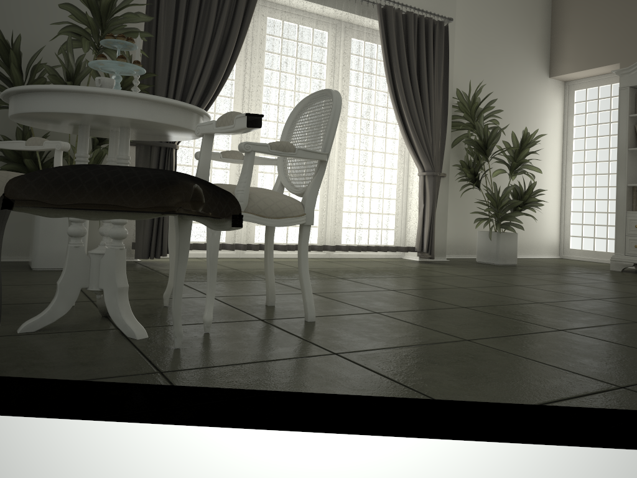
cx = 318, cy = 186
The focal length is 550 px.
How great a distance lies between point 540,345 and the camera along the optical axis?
214 cm

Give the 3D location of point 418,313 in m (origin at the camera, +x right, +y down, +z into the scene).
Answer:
(0.49, 0.62, 2.69)

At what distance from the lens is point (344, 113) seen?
5480 millimetres

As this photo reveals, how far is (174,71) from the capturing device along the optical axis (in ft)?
14.3

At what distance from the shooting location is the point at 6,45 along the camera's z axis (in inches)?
142

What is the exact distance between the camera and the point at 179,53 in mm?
4393

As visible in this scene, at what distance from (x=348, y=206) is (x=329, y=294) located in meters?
2.27

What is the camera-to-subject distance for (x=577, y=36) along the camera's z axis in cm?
731

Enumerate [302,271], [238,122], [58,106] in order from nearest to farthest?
[238,122] → [58,106] → [302,271]

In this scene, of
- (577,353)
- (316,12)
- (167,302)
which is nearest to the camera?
(577,353)

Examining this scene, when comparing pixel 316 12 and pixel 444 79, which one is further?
pixel 444 79

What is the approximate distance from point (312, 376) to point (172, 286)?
3.82 feet

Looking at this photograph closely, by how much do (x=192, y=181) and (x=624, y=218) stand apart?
565 cm

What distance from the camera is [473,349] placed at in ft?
6.59

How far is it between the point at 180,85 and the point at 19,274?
6.02 feet

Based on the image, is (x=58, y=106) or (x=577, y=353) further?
(x=577, y=353)

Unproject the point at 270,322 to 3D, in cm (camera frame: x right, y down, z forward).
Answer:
(-20, 57, 231)

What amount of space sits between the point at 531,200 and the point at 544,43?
276cm

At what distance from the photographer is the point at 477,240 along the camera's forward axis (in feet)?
20.4

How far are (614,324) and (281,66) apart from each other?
348 cm

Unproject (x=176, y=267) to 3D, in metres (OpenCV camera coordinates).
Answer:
(-0.47, 0.26, 1.80)

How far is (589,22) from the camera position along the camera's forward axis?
23.6ft

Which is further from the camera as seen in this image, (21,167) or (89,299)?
(21,167)
